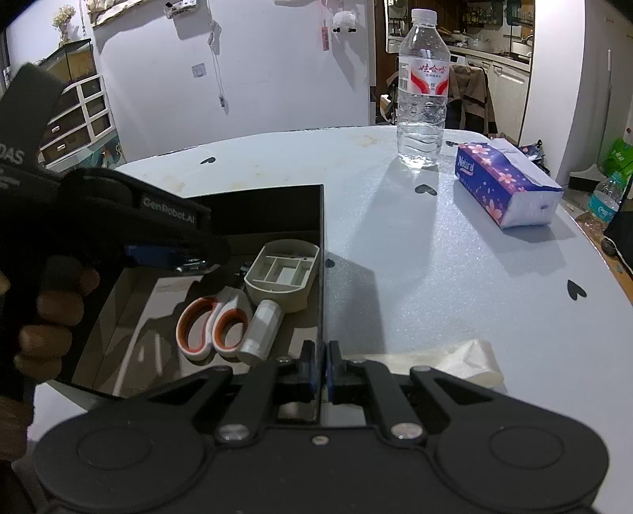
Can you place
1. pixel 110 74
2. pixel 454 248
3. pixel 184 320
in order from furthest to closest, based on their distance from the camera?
pixel 110 74
pixel 454 248
pixel 184 320

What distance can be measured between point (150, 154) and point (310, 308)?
130.7cm

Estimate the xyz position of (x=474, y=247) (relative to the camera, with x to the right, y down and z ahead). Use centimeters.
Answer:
(14.5, -2.5, 25.8)

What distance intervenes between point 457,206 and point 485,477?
1.034 ft

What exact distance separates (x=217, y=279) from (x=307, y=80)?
1032 millimetres

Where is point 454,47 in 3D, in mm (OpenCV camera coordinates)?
(1157, -2006, 1833)

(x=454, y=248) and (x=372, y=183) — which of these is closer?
(x=454, y=248)

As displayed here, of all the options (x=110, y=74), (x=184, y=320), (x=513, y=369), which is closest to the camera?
(x=513, y=369)

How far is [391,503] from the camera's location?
36mm

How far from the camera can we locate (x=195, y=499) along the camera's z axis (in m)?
0.035

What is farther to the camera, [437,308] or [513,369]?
[437,308]

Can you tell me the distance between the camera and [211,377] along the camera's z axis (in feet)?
0.251

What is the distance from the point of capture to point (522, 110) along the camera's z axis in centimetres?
128.4

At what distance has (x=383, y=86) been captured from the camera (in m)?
1.083

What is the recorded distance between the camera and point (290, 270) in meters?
0.224

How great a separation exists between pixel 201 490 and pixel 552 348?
24.3 cm

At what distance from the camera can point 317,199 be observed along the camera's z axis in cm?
22.4

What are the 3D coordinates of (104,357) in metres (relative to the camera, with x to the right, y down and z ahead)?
(-0.187, 0.071, 0.192)

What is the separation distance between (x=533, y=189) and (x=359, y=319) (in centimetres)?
22.5

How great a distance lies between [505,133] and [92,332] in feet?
7.253

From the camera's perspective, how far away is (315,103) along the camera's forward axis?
102.6 centimetres

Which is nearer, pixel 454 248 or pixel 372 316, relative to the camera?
pixel 372 316

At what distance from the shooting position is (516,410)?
0.055 metres
